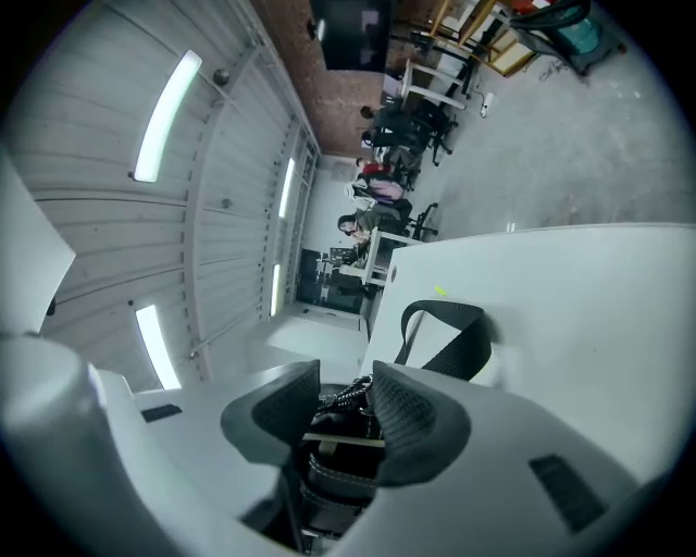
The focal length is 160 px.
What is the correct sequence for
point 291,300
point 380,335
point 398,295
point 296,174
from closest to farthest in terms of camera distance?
1. point 398,295
2. point 380,335
3. point 296,174
4. point 291,300

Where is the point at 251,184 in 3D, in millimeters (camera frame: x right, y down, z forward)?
(-1604, -1654, 2285)

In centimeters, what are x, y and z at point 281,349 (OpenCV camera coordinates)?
(-133.2, 134.0, 303.9)

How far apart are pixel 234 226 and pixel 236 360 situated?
2.583m

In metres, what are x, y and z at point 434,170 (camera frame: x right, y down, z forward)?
(1.259, -1.636, 1.947)

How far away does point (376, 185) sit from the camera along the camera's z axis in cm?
178.1

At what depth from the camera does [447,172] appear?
5.174ft

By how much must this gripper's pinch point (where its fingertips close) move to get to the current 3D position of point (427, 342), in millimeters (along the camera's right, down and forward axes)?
(135, 42, 133)

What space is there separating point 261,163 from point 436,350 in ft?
11.320

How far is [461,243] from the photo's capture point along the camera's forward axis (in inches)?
7.96

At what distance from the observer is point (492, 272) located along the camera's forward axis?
0.139 meters

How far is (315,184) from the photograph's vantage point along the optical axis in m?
4.183

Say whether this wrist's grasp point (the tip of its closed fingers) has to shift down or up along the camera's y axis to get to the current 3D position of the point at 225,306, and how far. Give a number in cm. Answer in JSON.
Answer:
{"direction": "down", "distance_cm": 34.0}

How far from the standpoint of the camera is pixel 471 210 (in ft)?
3.802

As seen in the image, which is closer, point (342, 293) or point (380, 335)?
point (380, 335)

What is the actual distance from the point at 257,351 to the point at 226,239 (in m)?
2.340

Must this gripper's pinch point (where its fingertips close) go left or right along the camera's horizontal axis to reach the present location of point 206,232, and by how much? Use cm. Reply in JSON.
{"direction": "left", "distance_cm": 182.5}

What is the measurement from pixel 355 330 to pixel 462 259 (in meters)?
4.289

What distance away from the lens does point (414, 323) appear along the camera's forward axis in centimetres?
30.0

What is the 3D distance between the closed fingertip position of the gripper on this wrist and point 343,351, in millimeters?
3533

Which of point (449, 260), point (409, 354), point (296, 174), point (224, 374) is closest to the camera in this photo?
point (449, 260)

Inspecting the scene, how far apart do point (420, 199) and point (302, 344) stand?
357.4 cm

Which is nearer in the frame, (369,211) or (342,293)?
(369,211)

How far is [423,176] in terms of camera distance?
2350mm

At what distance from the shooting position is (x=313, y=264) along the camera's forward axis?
4.714 metres

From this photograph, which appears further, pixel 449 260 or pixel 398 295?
pixel 398 295

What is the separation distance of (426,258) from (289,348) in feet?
11.125
